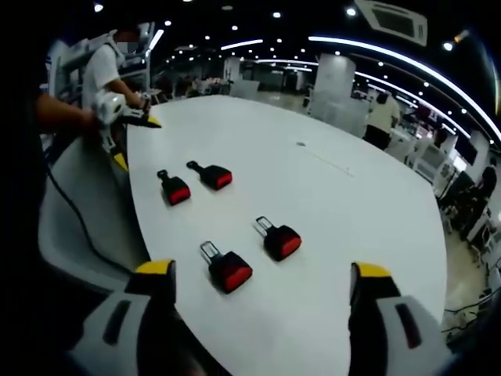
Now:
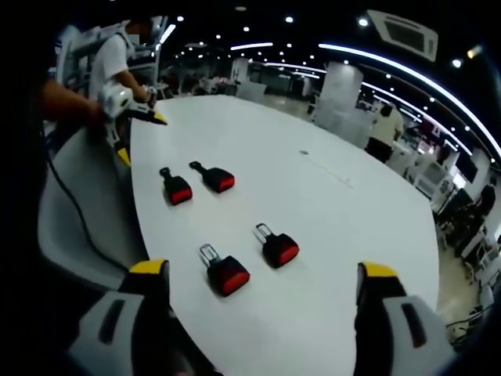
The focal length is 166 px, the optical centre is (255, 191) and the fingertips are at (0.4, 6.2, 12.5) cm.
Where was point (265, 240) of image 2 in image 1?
[266, 232]
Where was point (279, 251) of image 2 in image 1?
[280, 243]
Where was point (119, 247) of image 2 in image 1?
[120, 250]
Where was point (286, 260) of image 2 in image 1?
[288, 252]
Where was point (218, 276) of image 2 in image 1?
[220, 273]
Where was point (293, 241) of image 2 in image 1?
[294, 232]
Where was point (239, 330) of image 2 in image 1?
[244, 326]
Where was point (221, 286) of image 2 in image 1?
[224, 282]
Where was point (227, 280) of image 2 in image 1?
[229, 276]
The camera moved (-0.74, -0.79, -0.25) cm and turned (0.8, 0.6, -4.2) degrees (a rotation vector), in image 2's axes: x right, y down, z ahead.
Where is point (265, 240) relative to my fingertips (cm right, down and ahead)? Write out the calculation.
In image 1: (266, 232)
Lens distortion: small
Without the rotation = (266, 232) rotated by (-0.8, -0.6, 4.2) degrees = (261, 235)
Parallax in y = 235 − 240 = -5 px, too small to triangulate
Estimated depth ≈ 27.6 cm
Right of the camera ≈ 1.7 cm
Down from the camera ≈ 8.3 cm
Offset = (right, down, depth) − fingertips = (1.7, 8.3, 27.6) − (0.4, 6.2, 12.5) = (1.3, 2.1, 15.1) cm
Would the fingertips close on that exact spot? no
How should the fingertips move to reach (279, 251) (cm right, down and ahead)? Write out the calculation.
In image 1: (280, 243)
Lens distortion: small
Without the rotation = (280, 243) rotated by (-0.8, -0.6, 4.2) degrees = (274, 247)
Parallax in x = 274 − 279 = -5 px, too small to triangulate
Estimated depth ≈ 24.4 cm
Right of the camera ≈ 3.6 cm
Down from the camera ≈ 9.2 cm
Offset = (right, down, depth) − fingertips = (3.6, 9.2, 24.4) − (0.4, 6.2, 12.5) = (3.2, 3.0, 11.9) cm
Would the fingertips close on that exact spot? no
